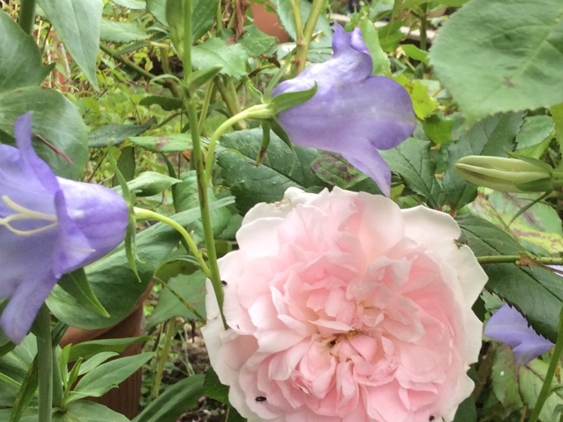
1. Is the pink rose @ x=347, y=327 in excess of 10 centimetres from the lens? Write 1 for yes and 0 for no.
1
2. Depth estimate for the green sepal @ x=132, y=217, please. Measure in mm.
263
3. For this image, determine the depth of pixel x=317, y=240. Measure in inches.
11.0
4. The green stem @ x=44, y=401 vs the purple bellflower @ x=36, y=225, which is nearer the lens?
purple bellflower
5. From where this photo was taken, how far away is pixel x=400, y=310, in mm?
282
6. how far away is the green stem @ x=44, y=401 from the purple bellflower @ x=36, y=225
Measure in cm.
8.5
